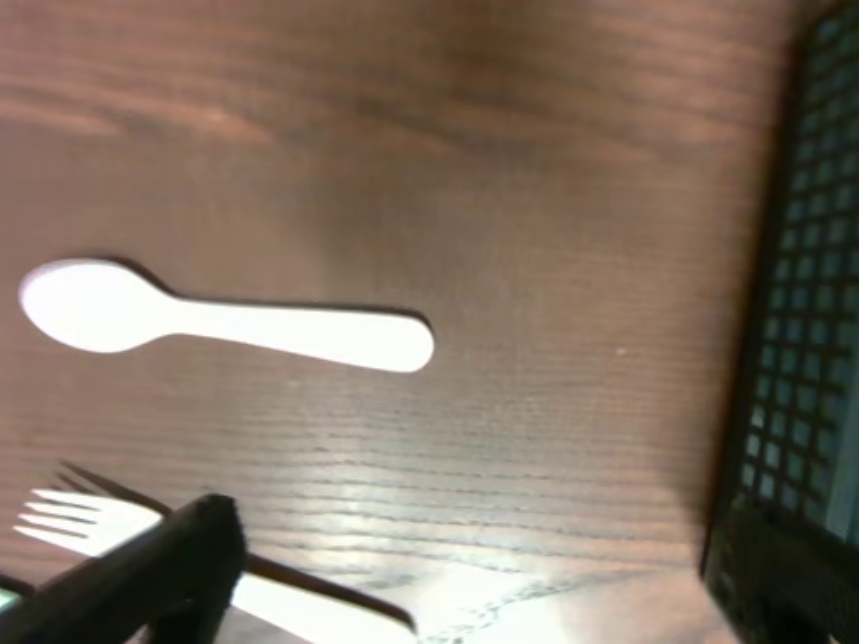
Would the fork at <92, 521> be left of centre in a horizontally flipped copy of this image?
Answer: no
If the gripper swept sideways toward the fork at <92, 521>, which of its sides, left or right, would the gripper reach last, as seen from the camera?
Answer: left
